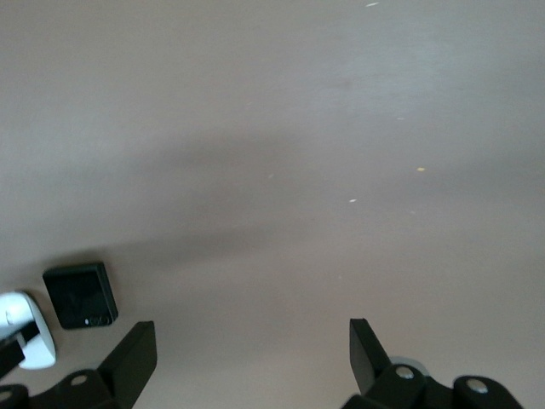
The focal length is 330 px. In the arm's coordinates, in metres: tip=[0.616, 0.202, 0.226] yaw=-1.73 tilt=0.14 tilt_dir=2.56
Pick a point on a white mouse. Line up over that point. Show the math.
White mouse: at (20, 310)
Where the gripper would land: (274, 208)
Gap right in the picture ≈ -0.330 m
Gap up in the picture ≈ -0.131 m
Picture right, in the arm's axes = (cos(yaw), sin(yaw)) = (cos(-1.73), sin(-1.73)) = (-0.159, -0.987)
Picture up, in the arm's axes = (-sin(yaw), cos(yaw)) = (0.987, -0.159)
Move = gap right × picture right + gap up × picture up = -0.330 × (-0.159, -0.987) + (-0.131) × (0.987, -0.159) = (-0.077, 0.347) m
Target = tip + move = (0.616, 0.202) + (-0.077, 0.347) = (0.539, 0.549) m
Length of the move = √((-0.077)² + 0.347²) = 0.355 m
Lined up before the move (within 0.02 m)? 0.355 ≥ 0.02, so no
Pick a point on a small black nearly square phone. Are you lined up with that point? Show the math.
Small black nearly square phone: at (78, 289)
Where the gripper would land: (274, 208)
Gap right in the picture ≈ -0.247 m
Gap up in the picture ≈ -0.100 m
Picture right, in the arm's axes = (cos(yaw), sin(yaw)) = (cos(-1.73), sin(-1.73)) = (-0.159, -0.987)
Picture up, in the arm's axes = (-sin(yaw), cos(yaw)) = (0.987, -0.159)
Move = gap right × picture right + gap up × picture up = -0.247 × (-0.159, -0.987) + (-0.100) × (0.987, -0.159) = (-0.059, 0.260) m
Target = tip + move = (0.616, 0.202) + (-0.059, 0.260) = (0.557, 0.462) m
Length of the move = √((-0.059)² + 0.260²) = 0.267 m
Lined up (within 0.02 m)? 0.267 ≥ 0.02, so no
